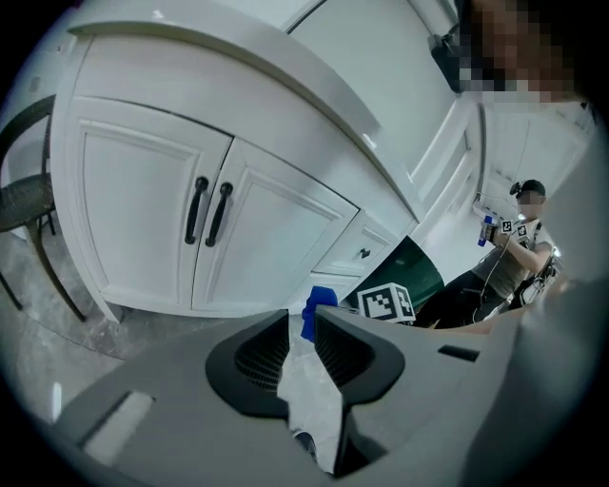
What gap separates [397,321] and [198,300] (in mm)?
451

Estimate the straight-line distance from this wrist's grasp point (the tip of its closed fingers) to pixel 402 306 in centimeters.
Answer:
17.5

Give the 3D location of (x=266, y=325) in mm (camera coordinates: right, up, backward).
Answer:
(-23, -54, -82)

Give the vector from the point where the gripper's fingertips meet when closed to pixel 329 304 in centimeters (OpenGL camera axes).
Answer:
(5.3, -9.7, -20.6)

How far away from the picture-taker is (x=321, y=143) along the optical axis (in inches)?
8.11

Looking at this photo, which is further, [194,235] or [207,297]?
[207,297]

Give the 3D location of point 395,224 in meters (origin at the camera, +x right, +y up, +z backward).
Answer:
(0.309, 0.053, -0.435)

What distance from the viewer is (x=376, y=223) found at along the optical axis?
365 millimetres

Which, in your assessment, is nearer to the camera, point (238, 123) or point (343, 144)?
point (238, 123)

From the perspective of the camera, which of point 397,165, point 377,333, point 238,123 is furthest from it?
point 397,165

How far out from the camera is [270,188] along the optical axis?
0.228 metres

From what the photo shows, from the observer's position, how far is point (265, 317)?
9.4 centimetres

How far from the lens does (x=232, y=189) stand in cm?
20.4

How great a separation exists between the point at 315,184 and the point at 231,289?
33.0 centimetres

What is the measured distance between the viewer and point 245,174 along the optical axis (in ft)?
0.653

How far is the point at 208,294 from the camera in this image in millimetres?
324

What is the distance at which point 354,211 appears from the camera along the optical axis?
0.329m

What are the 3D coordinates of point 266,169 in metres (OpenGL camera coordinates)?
(-0.057, 0.111, -0.206)

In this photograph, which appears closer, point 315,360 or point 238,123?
point 238,123

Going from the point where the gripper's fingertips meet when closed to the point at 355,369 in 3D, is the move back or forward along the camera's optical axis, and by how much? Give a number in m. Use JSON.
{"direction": "back", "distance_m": 0.048}

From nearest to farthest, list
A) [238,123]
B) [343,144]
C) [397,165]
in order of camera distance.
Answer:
[238,123]
[343,144]
[397,165]

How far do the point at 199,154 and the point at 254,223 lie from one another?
14.4cm

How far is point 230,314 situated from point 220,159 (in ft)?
1.502

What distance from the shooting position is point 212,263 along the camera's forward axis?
0.900ft

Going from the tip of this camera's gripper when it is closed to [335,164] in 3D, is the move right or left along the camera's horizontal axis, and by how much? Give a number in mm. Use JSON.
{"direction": "right", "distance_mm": 49}

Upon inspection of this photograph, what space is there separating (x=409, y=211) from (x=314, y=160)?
1.326 ft

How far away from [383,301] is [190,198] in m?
0.345
